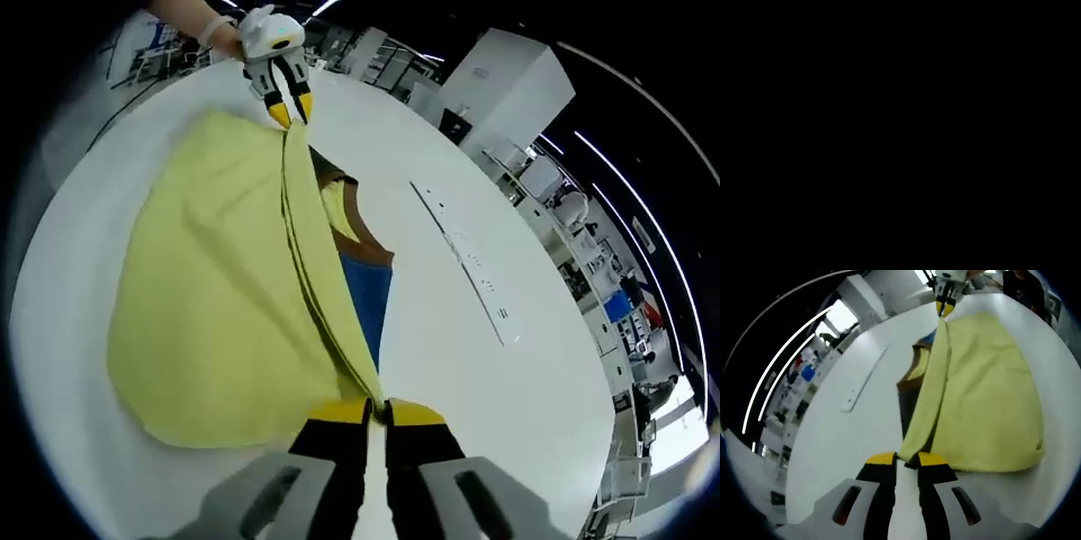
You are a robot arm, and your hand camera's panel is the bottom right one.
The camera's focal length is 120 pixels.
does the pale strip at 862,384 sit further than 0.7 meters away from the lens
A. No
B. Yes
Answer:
A.
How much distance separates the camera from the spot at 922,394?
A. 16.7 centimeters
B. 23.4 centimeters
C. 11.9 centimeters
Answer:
A.
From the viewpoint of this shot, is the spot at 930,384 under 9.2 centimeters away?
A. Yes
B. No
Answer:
B.
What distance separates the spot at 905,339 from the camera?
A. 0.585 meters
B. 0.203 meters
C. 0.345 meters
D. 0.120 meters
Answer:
C.
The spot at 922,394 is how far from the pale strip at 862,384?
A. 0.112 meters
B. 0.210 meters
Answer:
B.
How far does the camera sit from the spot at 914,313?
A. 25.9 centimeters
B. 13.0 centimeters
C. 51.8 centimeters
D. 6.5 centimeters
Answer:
C.
